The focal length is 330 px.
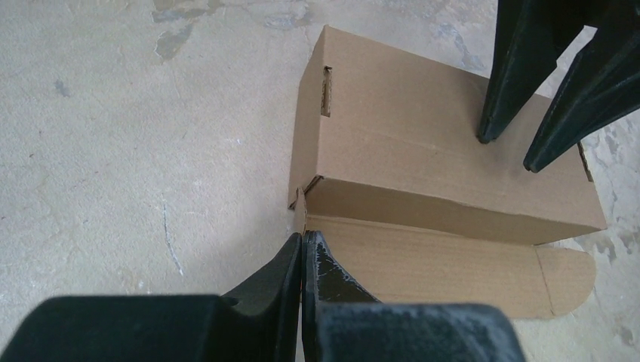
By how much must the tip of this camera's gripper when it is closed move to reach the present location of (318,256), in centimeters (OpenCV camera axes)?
(0.6, 0.0, -3.8)

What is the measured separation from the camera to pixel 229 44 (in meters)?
0.21

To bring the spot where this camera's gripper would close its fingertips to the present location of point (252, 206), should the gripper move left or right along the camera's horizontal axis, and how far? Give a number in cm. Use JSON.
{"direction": "left", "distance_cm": 3.1}

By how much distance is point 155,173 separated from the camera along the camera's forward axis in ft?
0.54

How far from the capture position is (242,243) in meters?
0.17

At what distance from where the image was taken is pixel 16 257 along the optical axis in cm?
13.4

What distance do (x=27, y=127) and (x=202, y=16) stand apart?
0.12m

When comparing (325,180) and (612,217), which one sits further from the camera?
(612,217)

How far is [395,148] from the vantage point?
15.8cm

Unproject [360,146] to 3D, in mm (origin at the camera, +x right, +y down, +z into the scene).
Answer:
(16, -17, 151)

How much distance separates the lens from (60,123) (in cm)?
15.8

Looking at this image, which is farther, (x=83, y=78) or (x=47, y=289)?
(x=83, y=78)

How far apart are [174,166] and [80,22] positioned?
10.2 centimetres

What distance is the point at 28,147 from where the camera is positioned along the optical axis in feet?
0.49

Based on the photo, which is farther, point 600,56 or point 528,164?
point 528,164

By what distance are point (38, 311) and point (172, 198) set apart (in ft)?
0.46

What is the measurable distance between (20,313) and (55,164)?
0.213ft

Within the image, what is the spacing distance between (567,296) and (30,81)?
0.35 metres

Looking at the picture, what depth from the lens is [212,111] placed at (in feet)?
0.62

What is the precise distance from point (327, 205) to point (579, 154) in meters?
0.17

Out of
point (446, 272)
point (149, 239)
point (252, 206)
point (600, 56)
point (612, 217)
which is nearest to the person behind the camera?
point (600, 56)

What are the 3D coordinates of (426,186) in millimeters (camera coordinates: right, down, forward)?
(49, 1, 156)

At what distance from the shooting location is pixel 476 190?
0.17 metres

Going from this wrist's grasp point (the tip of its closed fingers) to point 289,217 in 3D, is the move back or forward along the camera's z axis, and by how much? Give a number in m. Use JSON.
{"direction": "forward", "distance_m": 0.031}

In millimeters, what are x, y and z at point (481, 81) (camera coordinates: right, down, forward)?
(97, -64, 200)

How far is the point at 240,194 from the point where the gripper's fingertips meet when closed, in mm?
50

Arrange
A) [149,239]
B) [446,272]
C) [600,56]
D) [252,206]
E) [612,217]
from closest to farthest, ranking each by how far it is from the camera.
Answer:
[600,56] → [149,239] → [252,206] → [446,272] → [612,217]
